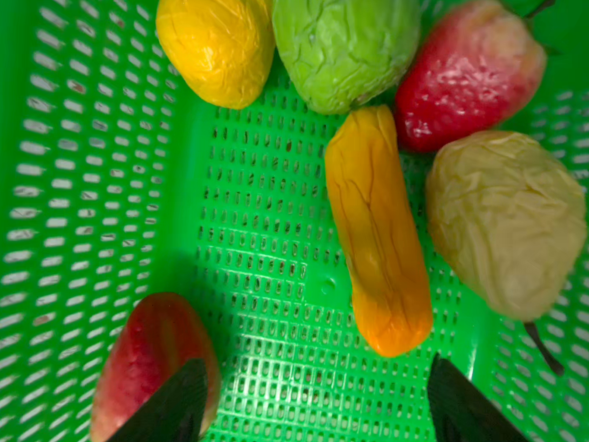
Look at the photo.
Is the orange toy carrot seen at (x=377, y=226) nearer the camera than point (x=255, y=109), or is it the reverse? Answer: orange toy carrot seen at (x=377, y=226)
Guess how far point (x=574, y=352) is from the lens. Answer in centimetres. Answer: 12.3
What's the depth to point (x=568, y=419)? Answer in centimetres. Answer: 12.3
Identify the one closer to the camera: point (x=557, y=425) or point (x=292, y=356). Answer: point (x=557, y=425)
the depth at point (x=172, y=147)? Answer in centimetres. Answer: 17.4
